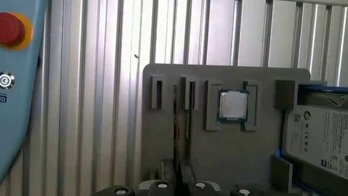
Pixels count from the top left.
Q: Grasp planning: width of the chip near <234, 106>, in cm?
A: I'd estimate 3.3 centimeters.
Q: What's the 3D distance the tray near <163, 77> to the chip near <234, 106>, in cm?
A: It's about 9.0 centimeters.
